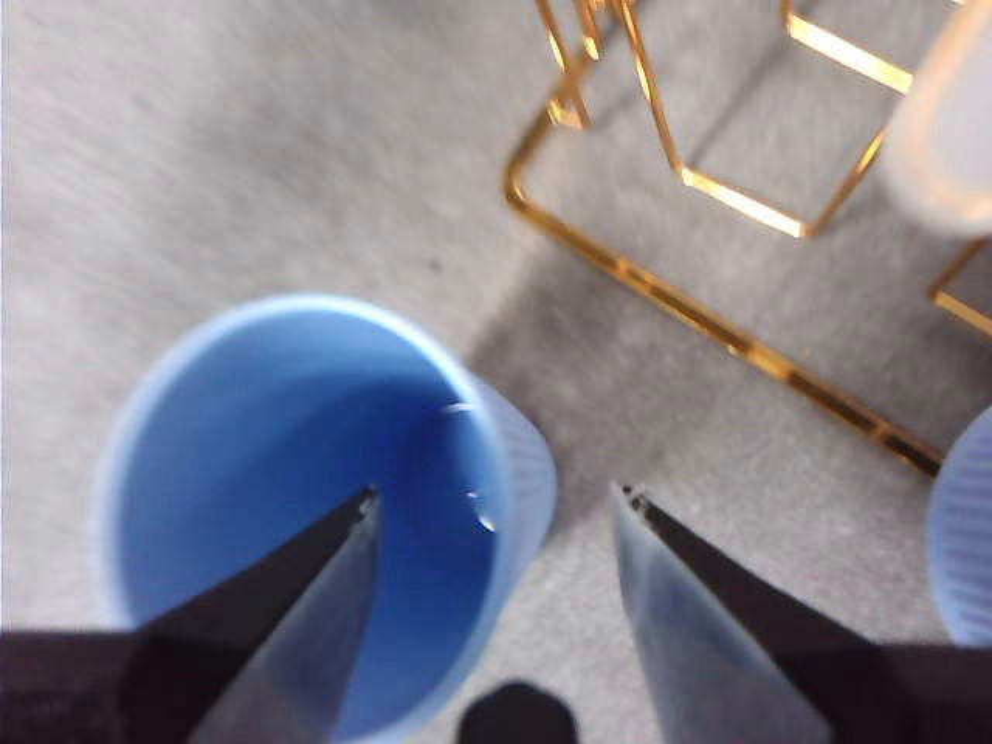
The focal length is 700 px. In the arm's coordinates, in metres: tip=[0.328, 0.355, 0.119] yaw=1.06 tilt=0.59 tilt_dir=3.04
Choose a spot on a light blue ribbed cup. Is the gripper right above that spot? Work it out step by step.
Light blue ribbed cup: at (301, 399)
Going straight down, the gripper lands at: (513, 537)
Gap right in the picture ≈ -0.064 m
Gap up in the picture ≈ 0.030 m
Picture right, in the arm's axes = (cos(yaw), sin(yaw)) = (cos(1.06), sin(1.06)) = (0.489, 0.872)
Picture up, in the arm's axes = (-sin(yaw), cos(yaw)) = (-0.872, 0.489)
Move = gap right × picture right + gap up × picture up = -0.064 × (0.489, 0.872) + 0.030 × (-0.872, 0.489) = (-0.057, -0.041) m
Target = tip + move = (0.328, 0.355) + (-0.057, -0.041) = (0.271, 0.314) m
Distance to move = √((-0.057)² + (-0.041)²) = 0.070 m
Lined up (within 0.02 m)? 0.070 ≥ 0.02, so no
